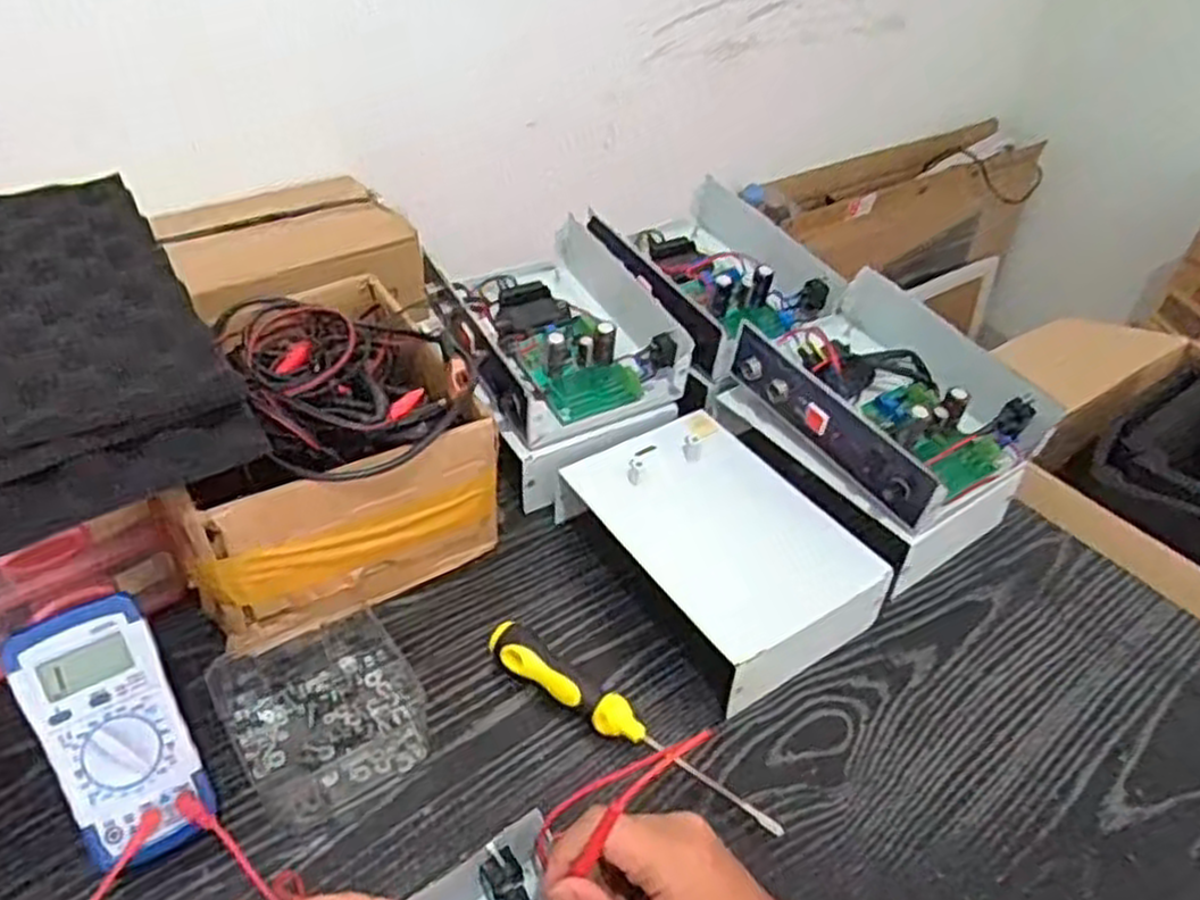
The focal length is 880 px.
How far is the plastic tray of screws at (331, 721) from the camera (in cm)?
54.6
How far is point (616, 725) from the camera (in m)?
0.54
